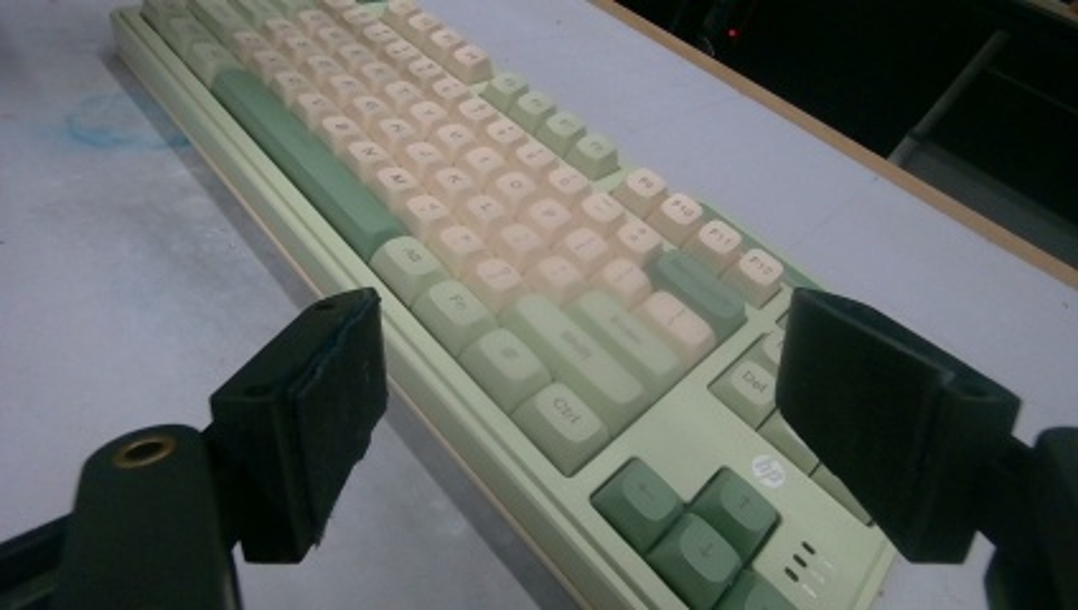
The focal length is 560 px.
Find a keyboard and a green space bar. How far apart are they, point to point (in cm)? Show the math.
Keyboard: at (586, 298), depth ~ 18.1 cm
Green space bar: at (349, 207), depth ~ 18.6 cm
Difference across the image ~ 8.5 cm
Depth difference = 18.6 - 18.1 = 0.5 cm
Distance = sqrt(difference across the image**2 + depth difference**2) = sqrt(8.5**2 + 0.5**2) = 8.5 cm
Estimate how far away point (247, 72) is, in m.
0.230
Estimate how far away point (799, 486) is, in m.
0.157
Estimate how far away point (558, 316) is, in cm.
17.2
